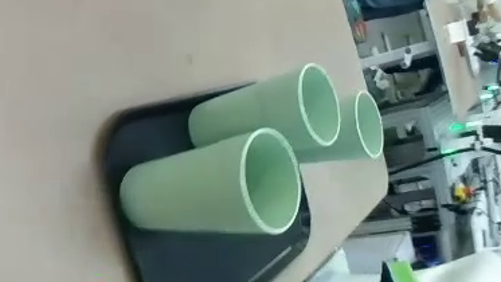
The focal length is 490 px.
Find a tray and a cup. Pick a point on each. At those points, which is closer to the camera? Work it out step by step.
Tray: at (198, 278), depth ≈ 51.5 cm
Cup: at (237, 184), depth ≈ 36.6 cm
Compare the depths: 36.6 < 51.5
Answer: cup
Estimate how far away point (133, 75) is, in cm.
50.4
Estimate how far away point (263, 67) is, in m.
0.728
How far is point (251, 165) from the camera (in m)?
0.450
